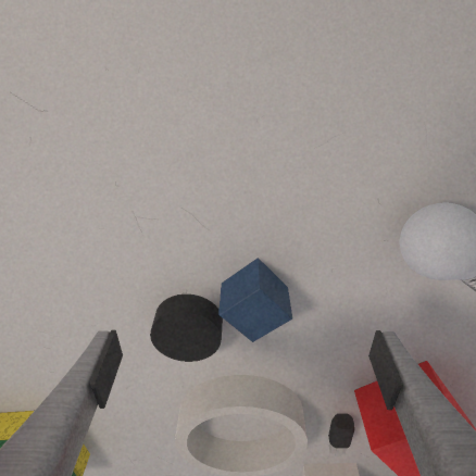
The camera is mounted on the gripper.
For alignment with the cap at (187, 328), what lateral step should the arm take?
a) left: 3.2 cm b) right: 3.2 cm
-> a
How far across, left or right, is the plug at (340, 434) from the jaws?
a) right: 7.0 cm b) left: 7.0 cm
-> a
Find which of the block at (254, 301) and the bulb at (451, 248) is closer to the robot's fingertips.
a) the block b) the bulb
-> a
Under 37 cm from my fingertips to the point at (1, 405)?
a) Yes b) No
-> a
